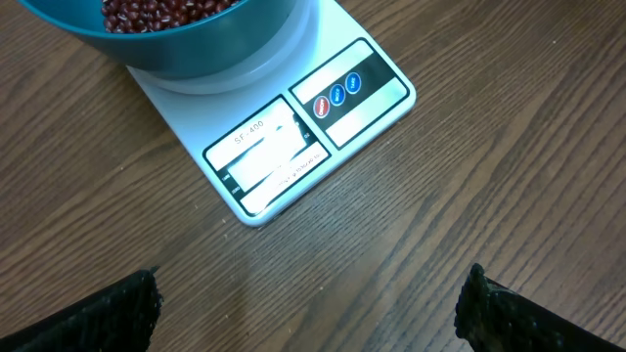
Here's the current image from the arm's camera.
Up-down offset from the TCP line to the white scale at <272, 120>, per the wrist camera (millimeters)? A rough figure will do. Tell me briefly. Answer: About 12 millimeters up.
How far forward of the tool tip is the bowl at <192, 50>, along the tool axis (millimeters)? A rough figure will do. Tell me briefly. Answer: Something like 100 millimeters.
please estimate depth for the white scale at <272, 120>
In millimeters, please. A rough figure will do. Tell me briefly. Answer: Close to 215 millimeters.
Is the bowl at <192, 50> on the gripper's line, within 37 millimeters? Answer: no
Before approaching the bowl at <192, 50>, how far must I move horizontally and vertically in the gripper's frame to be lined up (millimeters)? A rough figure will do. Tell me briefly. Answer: You'd move 61 millimeters left and 60 millimeters up.
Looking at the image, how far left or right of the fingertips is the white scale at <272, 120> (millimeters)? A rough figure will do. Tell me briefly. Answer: It comes to 28 millimeters left.
